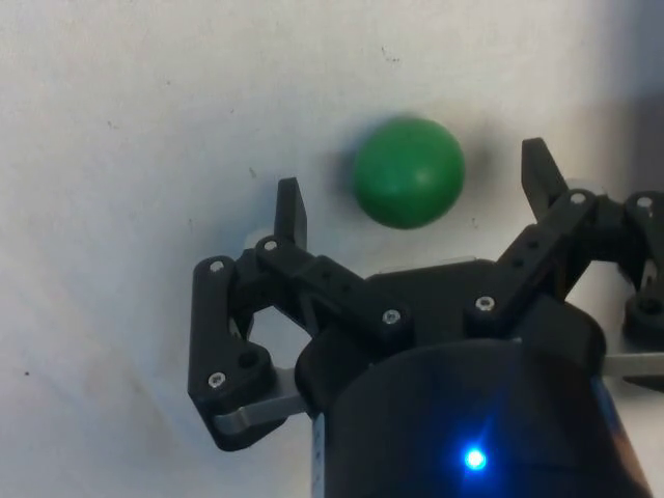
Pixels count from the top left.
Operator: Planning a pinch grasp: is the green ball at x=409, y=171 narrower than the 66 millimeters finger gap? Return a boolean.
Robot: True
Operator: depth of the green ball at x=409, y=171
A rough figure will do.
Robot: It's about 9 inches away.
